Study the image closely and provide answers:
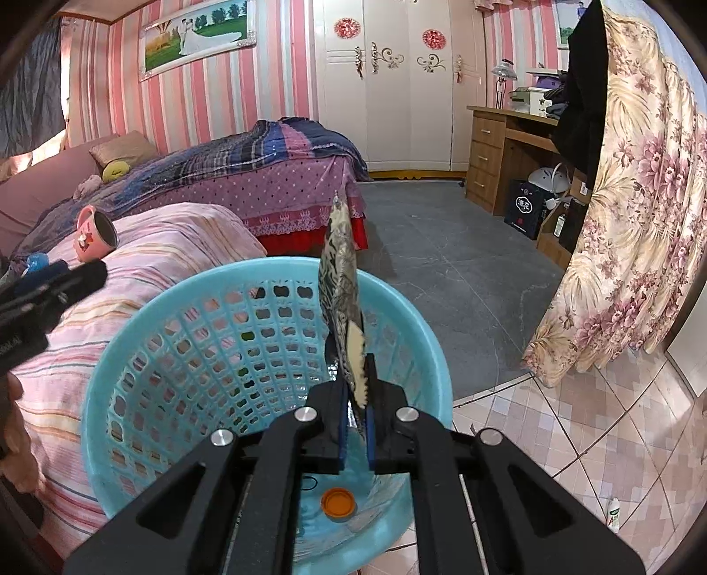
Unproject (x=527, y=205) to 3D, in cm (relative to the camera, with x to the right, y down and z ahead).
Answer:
(103.3, -50.8, 132.7)

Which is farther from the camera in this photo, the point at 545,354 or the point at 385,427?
the point at 545,354

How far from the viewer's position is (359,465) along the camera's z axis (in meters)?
0.284

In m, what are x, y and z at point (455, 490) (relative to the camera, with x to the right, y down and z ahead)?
(0.023, 0.045, 0.046)

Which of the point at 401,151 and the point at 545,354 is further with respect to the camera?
the point at 401,151

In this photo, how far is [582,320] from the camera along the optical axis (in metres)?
0.435

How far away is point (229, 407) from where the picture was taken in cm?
27.8

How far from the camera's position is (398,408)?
0.082 meters

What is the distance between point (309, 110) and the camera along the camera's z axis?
2267mm

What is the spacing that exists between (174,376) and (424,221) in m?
1.511

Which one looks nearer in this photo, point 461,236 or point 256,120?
point 461,236

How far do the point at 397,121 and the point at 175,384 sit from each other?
7.779 feet

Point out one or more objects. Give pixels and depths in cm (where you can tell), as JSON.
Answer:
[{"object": "blue basket", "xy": [146, 310], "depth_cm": 18.1}, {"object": "patterned snack wrapper", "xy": [340, 283], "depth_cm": 10.2}, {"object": "grey floor", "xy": [442, 248], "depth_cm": 126.4}, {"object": "orange cap", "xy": [338, 503], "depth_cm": 24.8}, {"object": "flowered curtain", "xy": [641, 221]}]

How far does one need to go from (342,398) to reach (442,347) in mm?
763

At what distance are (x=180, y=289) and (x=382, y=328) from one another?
179mm

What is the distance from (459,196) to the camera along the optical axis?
192.1 centimetres

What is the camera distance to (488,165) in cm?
152.9

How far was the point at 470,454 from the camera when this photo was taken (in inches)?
2.50
